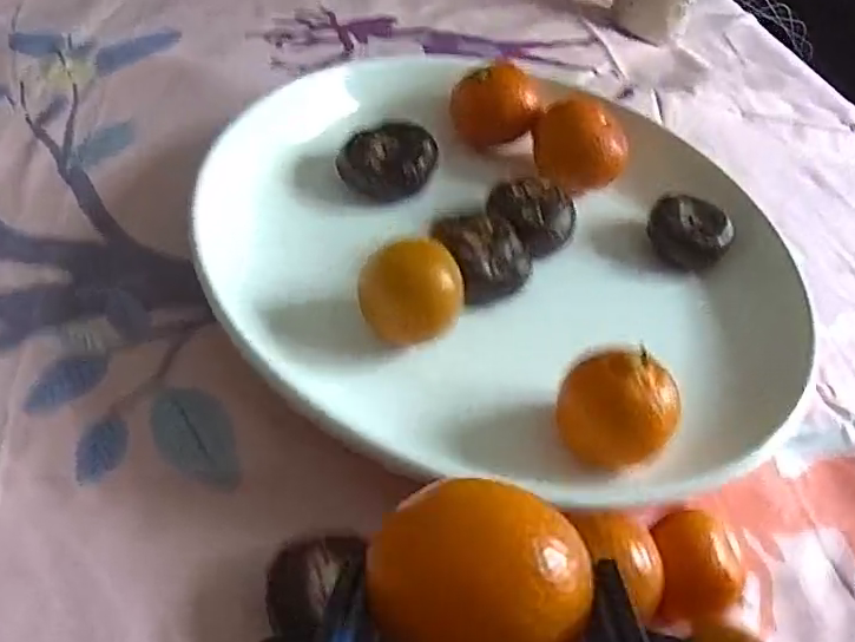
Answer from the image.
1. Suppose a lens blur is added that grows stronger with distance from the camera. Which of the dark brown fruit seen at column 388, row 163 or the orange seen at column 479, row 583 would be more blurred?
The dark brown fruit
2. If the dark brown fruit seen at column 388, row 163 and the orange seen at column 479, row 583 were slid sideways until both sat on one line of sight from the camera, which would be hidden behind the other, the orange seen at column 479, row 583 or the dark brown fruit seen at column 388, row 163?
The dark brown fruit
